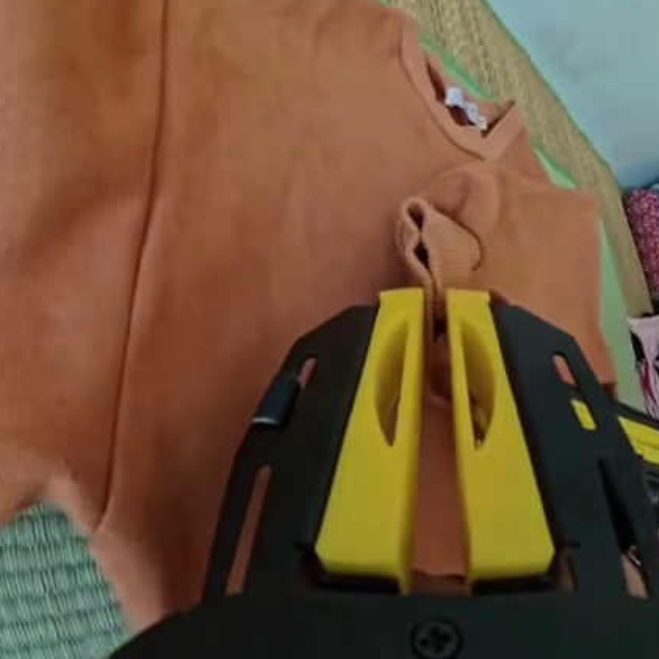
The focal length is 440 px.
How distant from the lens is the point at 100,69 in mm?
152

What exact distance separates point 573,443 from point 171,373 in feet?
0.43

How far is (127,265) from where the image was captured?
0.501ft

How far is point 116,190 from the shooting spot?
155 mm

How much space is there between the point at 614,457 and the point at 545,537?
0.073 feet

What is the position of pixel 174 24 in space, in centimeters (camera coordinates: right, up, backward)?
(-8.4, 14.5, -18.2)

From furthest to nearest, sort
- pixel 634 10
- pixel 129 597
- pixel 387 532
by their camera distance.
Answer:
pixel 634 10 > pixel 129 597 > pixel 387 532

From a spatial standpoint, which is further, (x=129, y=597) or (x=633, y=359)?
(x=633, y=359)

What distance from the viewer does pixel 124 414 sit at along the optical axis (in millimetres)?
134

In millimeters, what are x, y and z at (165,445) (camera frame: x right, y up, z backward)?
(-57, -39, -144)

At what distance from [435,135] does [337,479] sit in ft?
1.17

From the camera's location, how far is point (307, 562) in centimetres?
6.8

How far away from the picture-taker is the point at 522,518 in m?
0.06

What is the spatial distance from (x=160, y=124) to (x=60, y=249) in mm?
72

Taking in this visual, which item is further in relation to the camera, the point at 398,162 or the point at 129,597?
the point at 398,162

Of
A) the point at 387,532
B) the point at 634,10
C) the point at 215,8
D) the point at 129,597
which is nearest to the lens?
the point at 387,532

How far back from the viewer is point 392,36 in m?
0.33

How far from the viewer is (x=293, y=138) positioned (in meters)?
0.24

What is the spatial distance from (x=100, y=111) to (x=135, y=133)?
17mm

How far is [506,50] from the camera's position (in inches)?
25.46

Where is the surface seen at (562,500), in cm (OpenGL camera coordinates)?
(3.8, -3.0, -6.4)

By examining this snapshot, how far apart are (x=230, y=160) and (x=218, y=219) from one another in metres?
0.04

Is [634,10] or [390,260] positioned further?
[634,10]
